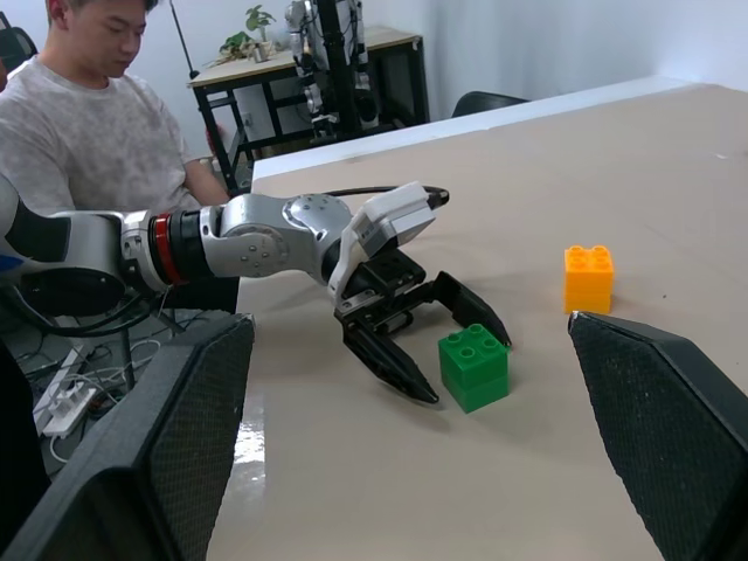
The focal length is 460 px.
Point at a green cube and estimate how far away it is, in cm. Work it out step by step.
Pixel: (473, 359)
Edge pixels: (460, 332), (492, 402)
Size in the image = sqrt((492 - 460)^2 + (402 - 332)^2) = 77 px
True size ≈ 4.6 cm
Distance = focal length * true size / size in the image = 460 * 4.6 / 77 = 27.5 cm
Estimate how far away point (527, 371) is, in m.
0.296
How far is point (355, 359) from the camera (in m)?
0.335
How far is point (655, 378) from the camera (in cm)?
7.3
